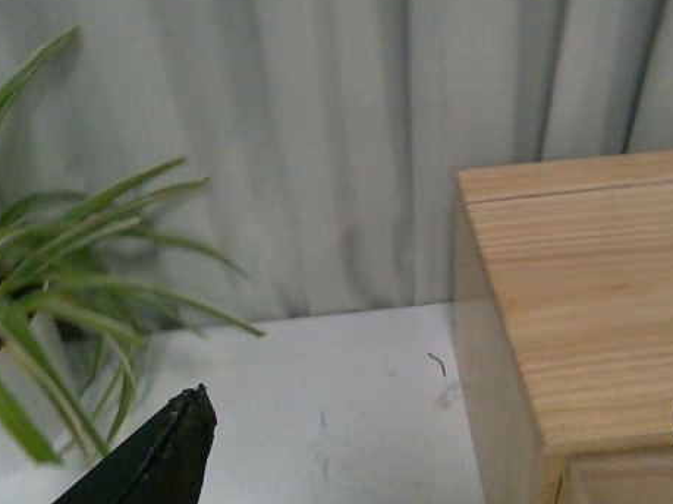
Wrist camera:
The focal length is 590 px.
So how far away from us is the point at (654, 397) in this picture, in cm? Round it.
about 27 cm
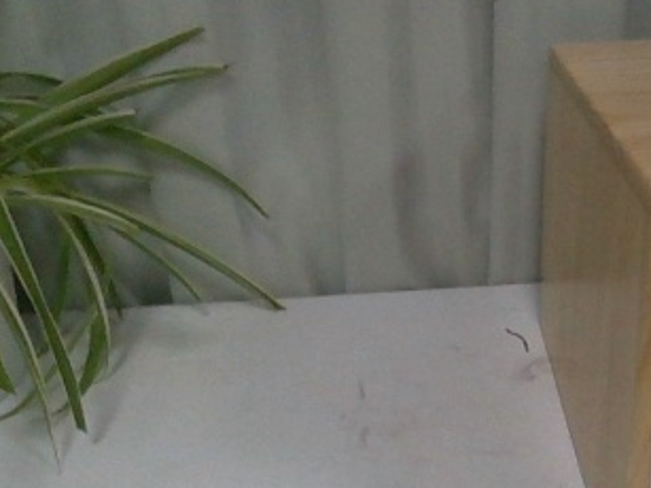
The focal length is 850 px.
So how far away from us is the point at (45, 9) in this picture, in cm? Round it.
about 61 cm
